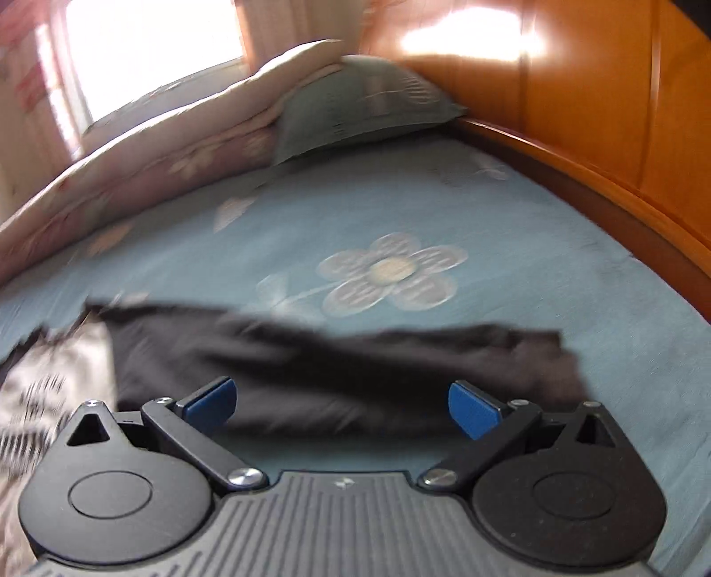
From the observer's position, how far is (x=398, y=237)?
1.369 ft

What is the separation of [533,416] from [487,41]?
2.327 feet

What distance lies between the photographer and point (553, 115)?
38.0 centimetres

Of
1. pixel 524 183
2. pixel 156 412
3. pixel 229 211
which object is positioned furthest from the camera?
pixel 229 211

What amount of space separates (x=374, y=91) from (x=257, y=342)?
2.089ft

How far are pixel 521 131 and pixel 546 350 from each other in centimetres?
45.5

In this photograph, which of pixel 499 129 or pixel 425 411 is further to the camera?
pixel 499 129

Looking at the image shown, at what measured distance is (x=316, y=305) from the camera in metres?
0.348

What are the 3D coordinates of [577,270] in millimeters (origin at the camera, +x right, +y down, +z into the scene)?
(258, -39, 300)

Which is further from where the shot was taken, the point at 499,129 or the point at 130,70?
the point at 130,70

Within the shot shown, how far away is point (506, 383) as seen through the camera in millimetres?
215

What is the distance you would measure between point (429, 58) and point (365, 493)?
97.1cm

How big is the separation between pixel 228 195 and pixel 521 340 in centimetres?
66.2

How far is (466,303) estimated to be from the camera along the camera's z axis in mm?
302

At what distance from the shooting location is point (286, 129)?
0.694m

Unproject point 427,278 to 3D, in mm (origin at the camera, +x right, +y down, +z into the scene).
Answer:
(89, -29, 343)

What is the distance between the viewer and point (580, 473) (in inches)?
1.89

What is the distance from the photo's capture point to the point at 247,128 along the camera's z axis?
2.533ft

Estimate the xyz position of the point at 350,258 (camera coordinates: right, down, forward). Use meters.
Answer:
(0.008, -0.059, 0.405)

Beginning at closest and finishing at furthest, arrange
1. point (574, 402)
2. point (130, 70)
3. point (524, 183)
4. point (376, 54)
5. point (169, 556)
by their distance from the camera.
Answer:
1. point (169, 556)
2. point (574, 402)
3. point (524, 183)
4. point (376, 54)
5. point (130, 70)

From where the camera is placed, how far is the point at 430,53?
0.677 meters

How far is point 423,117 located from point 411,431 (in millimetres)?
688

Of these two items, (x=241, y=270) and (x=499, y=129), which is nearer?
(x=241, y=270)
